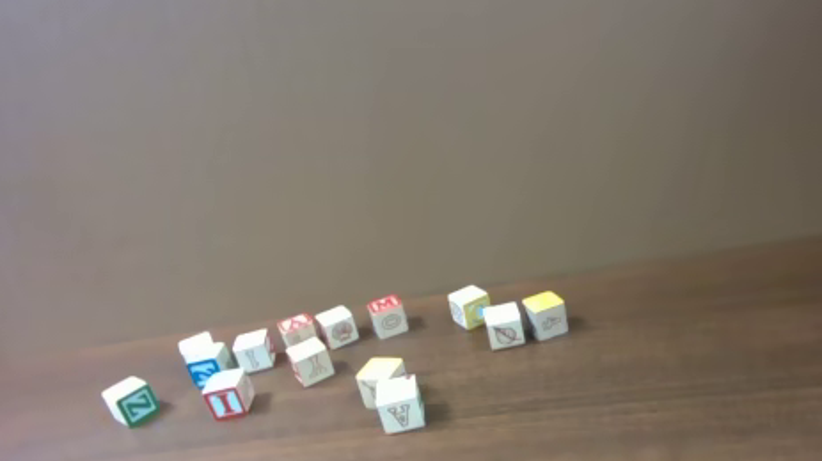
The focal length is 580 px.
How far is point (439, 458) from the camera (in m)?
0.396
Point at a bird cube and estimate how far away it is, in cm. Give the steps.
Pixel: (128, 396)
Edge pixels: (120, 381), (141, 420)
Span in pixels = sqrt((141 - 120)**2 + (420 - 381)**2) = 44 px
True span ~ 4.0 cm
Depth = focal length * true span / span in pixels = 580 * 4.0 / 44 = 52.7 cm
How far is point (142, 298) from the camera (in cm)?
67.6
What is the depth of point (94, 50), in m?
0.555
